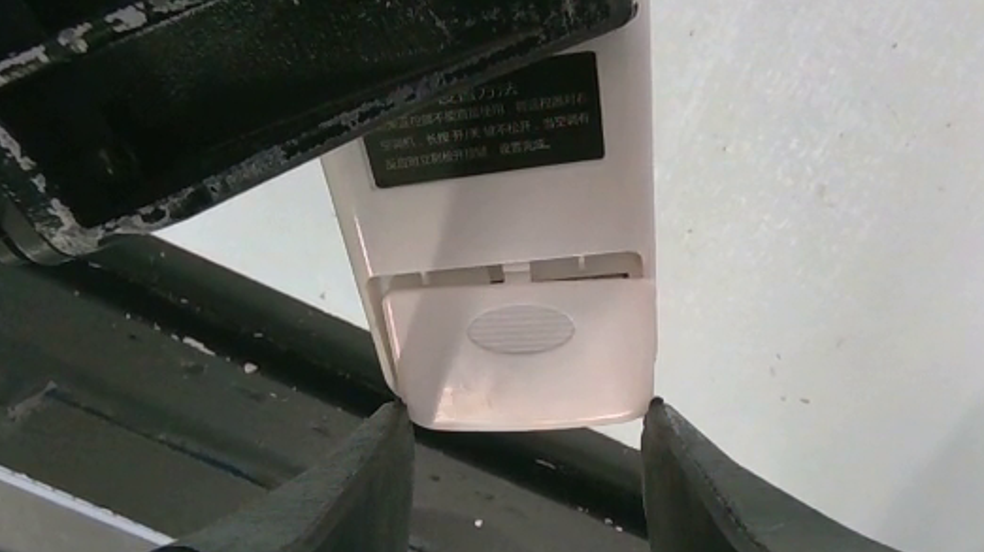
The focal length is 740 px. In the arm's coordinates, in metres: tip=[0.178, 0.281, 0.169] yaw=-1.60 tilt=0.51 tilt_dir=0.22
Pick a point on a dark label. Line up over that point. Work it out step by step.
Dark label: at (530, 119)
Going straight down, the gripper lands at: (530, 415)
Error right in the image: about 0.004 m
Error up in the image: about 0.060 m
Image right, in the arm's axes = (cos(yaw), sin(yaw)) = (cos(-1.60), sin(-1.60)) = (-0.029, -1.000)
Image up, in the arm's axes = (-sin(yaw), cos(yaw)) = (1.000, -0.029)
Move = error right * image right + error up * image up = 0.004 * (-0.029, -1.000) + 0.060 * (1.000, -0.029) = (0.060, -0.006) m
Target = tip + move = (0.178, 0.281) + (0.060, -0.006) = (0.238, 0.275) m
Distance to move = sqrt(0.060^2 + (-0.006)^2) = 0.060 m
Lined up to begin with (within 0.02 m)? 0.060 >= 0.02, so no
